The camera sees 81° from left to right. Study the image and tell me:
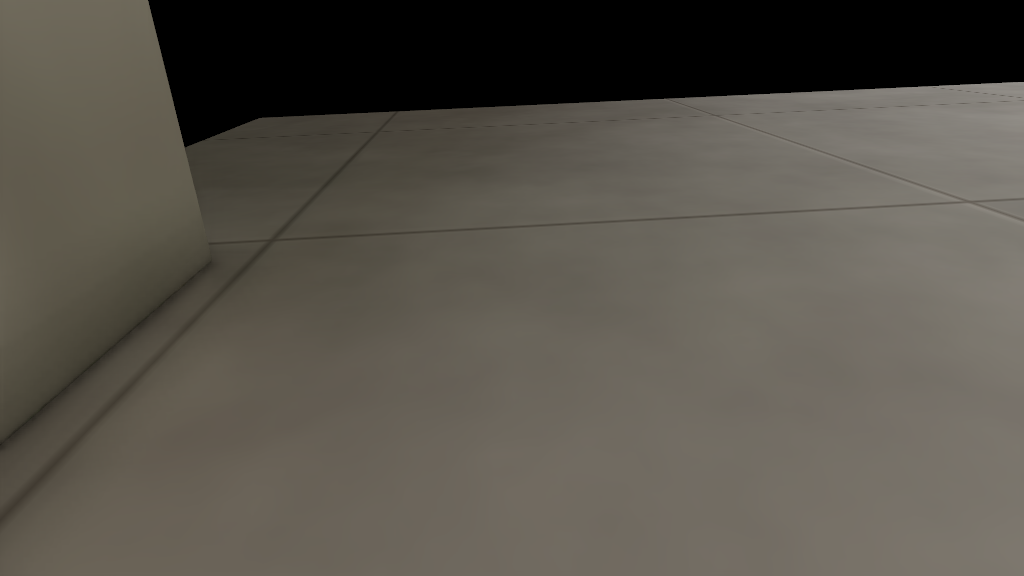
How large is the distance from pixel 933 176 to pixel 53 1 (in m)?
0.485

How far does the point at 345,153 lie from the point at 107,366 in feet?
1.319

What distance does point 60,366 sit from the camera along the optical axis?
193 millimetres

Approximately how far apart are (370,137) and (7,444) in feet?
1.768

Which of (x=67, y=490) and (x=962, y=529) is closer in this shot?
(x=962, y=529)

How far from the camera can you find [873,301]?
23.3cm

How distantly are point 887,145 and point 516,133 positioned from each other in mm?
347

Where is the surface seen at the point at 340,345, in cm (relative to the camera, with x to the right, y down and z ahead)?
(-6.2, 2.1, 21.7)

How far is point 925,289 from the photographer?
24.1cm

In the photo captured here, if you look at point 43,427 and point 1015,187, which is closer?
point 43,427

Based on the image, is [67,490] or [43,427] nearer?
[67,490]

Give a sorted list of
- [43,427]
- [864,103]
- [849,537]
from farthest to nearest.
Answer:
[864,103] > [43,427] > [849,537]

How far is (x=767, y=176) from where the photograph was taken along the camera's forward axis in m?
0.427

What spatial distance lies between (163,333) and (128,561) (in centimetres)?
12.2

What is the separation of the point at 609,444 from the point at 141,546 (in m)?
0.112

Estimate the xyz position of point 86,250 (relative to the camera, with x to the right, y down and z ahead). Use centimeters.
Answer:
(-14.8, -1.3, 20.9)

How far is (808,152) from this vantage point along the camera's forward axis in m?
0.498

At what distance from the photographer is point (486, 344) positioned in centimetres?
21.3

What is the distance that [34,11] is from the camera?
0.191 metres

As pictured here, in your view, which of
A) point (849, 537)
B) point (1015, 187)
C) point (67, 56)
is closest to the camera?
point (849, 537)

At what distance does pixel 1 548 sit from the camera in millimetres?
134

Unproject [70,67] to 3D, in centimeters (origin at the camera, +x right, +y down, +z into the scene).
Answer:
(-15.1, -7.6, 20.6)

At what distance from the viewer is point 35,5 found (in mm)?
192
